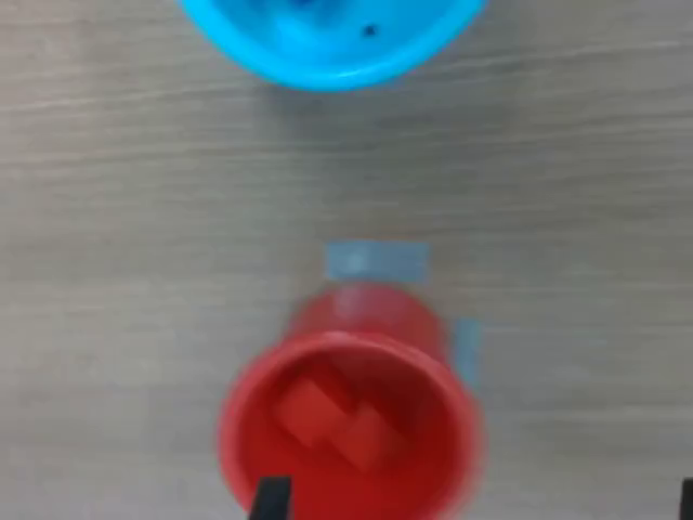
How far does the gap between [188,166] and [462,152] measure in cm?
11.5

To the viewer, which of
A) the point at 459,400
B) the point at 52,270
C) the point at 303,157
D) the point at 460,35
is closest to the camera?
the point at 459,400

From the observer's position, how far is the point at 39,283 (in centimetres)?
30.8

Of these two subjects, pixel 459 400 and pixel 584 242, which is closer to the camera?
pixel 459 400

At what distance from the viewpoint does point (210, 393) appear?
1.052 feet

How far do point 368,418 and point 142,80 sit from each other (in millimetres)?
169

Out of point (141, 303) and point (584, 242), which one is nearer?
point (584, 242)

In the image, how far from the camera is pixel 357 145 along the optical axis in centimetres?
27.2

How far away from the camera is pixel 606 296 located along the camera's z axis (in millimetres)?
285

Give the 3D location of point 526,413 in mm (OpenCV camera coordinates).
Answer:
(84, 70, 309)

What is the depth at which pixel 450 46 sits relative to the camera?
0.255 m

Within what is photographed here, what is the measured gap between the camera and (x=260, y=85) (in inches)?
10.50

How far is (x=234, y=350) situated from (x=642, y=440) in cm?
19.3

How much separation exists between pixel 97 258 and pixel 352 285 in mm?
116

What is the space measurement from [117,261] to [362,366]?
4.75 inches

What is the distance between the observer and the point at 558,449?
0.314m

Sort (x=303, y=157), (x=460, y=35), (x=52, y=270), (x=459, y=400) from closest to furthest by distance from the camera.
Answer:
(x=459, y=400) < (x=460, y=35) < (x=303, y=157) < (x=52, y=270)

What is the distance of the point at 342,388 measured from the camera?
0.969ft

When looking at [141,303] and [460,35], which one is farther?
[141,303]

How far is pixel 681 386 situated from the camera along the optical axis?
29.7 centimetres

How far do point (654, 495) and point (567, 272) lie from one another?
0.124 metres

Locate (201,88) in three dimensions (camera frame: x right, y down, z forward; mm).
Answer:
(-58, -70, 270)

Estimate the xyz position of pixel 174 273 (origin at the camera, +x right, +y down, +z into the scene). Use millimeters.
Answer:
(-77, 5, 300)
